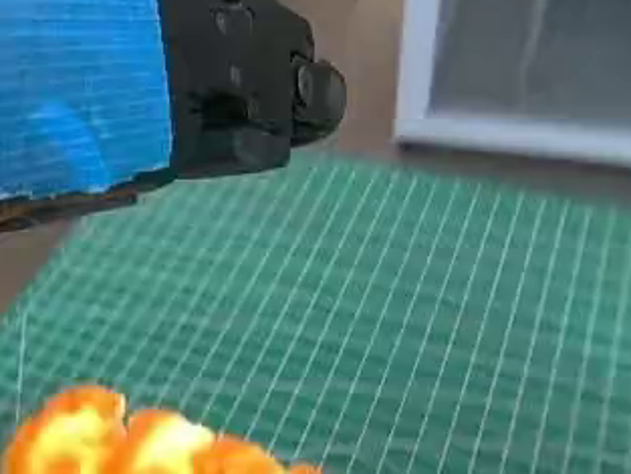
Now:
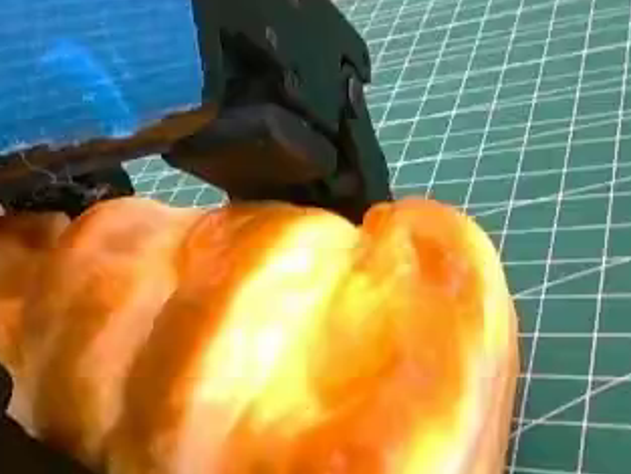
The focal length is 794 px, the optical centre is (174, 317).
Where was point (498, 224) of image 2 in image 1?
[353, 446]
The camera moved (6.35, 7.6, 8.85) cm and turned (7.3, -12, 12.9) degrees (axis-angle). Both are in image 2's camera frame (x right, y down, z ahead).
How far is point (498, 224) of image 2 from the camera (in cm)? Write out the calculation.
Same point in image 1: (353, 446)
Lens distortion: small
Without the rotation = (353, 446) rotated by (-7.3, 12, -12.9) degrees = (586, 498)
Disparity in y = 498 - 224 = 274 px
Pixels from centre = 498 - 317 = 181 px
Depth = (focal length · move down - pixels from centre · move ahead) / disparity = (794 · 7.6 - 181 · 8.85) / 274 = (6034.4 - 1601.85) / 274 = 4432.55 / 274 = 16.2 cm
